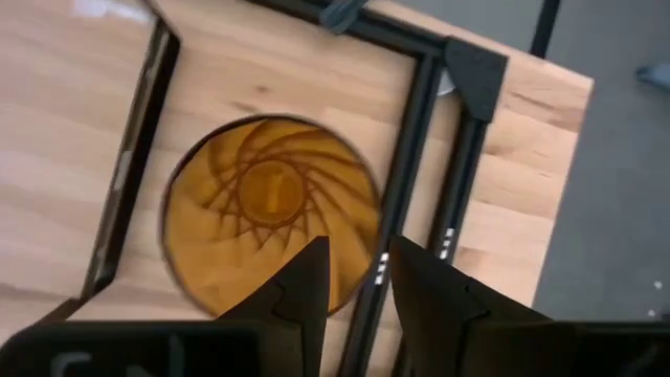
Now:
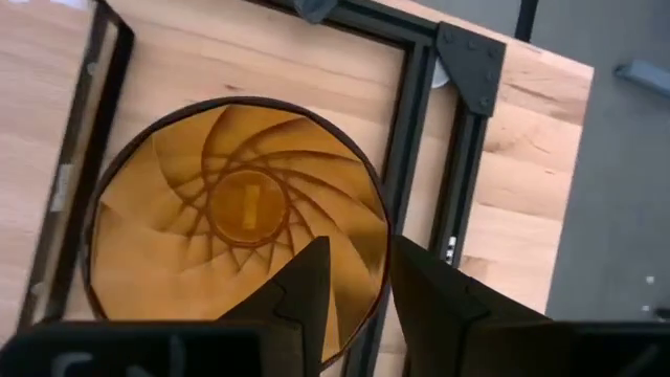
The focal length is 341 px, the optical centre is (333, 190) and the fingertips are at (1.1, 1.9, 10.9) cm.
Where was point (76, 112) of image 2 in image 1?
[136, 109]
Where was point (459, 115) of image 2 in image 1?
[462, 120]
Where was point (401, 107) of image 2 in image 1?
[410, 110]
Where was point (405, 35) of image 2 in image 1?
[416, 46]
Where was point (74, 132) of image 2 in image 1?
[133, 124]
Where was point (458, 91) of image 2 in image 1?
[462, 99]
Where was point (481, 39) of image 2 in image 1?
[485, 52]
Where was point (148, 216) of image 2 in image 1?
[196, 195]
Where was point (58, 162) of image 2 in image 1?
[121, 149]
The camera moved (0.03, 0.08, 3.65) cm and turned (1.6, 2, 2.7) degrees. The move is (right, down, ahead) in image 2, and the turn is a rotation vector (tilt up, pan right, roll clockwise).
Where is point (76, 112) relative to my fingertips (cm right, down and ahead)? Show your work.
In image 1: (136, 109)
Lens distortion: small
Corrected for the turn = (136, 109) rotated by (-1.6, -2, -2.7) degrees = (118, 127)
Disparity in x = 118 − 76 = 42 px
Pixels from centre = 118 − 333 = -215 px
Depth = (focal length × move right − pixels from centre × move ahead) ÷ disparity = (341 × 0.03 − (-215) × 3.65) ÷ 42 = (10.23 − (-784.75)) ÷ 42 = 794.98 ÷ 42 = 18.9 cm
Right of the camera ≈ -14.4 cm
Down from the camera ≈ -4.4 cm
From the fingertips = (right, down, depth) − fingertips = (-14.4, -4.4, 18.9) − (1.1, 1.9, 10.9) = (-15.5, -6.3, 8.0) cm
If I closed now, would that point be between the fingertips? no
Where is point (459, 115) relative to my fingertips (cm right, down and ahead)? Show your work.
In image 1: (462, 120)
Lens distortion: small
Corrected for the turn = (462, 120) rotated by (-1.6, -2, -2.7) degrees = (445, 125)
Disparity in x = 445 − 459 = -14 px
Pixels from centre = 445 − 333 = 112 px
Depth = (focal length × move right − pixels from centre × move ahead) ÷ disparity = (341 × 0.03 − 112 × 3.65) ÷ (-14) = (10.23 − 408.8) ÷ (-14) = -398.57 ÷ (-14) = 28.5 cm
Right of the camera = (x − centre x) × depth ÷ focal length = (459 − 333) × 28.5 ÷ 341 = 10.5 cm
Down from the camera = (y − centre y) × depth ÷ focal length = (115 − 190) × 28.5 ÷ 341 = -6.3 cm
From the fingertips = (right, down, depth) − fingertips = (10.5, -6.3, 28.5) − (1.1, 1.9, 10.9) = (9.4, -8.2, 17.6) cm
If I closed now, would that point be between the fingertips? no
